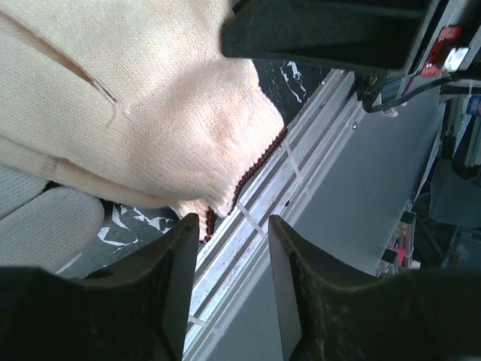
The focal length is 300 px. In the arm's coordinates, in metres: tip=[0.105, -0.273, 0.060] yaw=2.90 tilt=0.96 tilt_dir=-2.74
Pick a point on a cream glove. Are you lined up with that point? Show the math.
Cream glove: pixel (128, 109)
Where the gripper would land if lowered vertically: (193, 203)
Error right in the image: about -0.036 m
Error up in the image: about 0.056 m
Image right, in the arm's axes = (cos(yaw), sin(yaw)) = (cos(2.90), sin(2.90)) = (-0.971, 0.239)
Image up, in the arm's axes = (-sin(yaw), cos(yaw)) = (-0.239, -0.971)
Move = error right * image right + error up * image up = -0.036 * (-0.971, 0.239) + 0.056 * (-0.239, -0.971) = (0.022, -0.063) m
New position = tip + move = (0.105, -0.273) + (0.022, -0.063) = (0.127, -0.336) m
Length of the move = sqrt(0.022^2 + (-0.063)^2) = 0.067 m
Lined up (within 0.02 m)? 0.067 >= 0.02, so no
